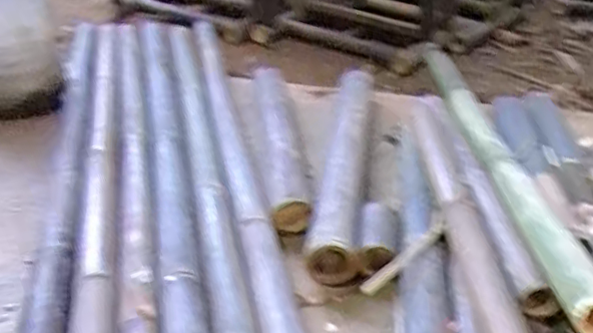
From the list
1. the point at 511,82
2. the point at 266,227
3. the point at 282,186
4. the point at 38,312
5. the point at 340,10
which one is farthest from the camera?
the point at 340,10

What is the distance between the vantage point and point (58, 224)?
3.450ft

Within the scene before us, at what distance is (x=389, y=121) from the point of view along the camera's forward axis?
4.533ft

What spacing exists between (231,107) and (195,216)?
0.477 m

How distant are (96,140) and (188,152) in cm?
20.6

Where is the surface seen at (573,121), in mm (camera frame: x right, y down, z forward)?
(635, -102, 1428)

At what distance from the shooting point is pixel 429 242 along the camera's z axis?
0.980 m

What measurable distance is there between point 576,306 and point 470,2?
1750mm

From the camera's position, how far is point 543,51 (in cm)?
229.2

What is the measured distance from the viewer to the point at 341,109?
1391 millimetres

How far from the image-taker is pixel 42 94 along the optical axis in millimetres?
1338

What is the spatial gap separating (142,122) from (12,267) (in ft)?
1.217

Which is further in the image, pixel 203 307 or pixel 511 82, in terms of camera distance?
pixel 511 82

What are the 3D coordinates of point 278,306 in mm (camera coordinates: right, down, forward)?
(-25, 199, 887)

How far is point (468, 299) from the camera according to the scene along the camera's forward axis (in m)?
0.902

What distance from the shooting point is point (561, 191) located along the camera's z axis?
39.79 inches

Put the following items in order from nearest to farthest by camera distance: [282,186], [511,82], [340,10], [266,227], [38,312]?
[38,312], [266,227], [282,186], [511,82], [340,10]

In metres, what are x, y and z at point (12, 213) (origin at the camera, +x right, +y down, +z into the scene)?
(-0.509, 0.083, 1.115)

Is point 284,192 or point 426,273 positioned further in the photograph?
point 284,192

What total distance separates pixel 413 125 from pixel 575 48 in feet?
4.298

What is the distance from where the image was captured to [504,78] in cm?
216.1

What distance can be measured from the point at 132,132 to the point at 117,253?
0.394 metres

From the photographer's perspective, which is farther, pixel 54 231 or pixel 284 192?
pixel 284 192
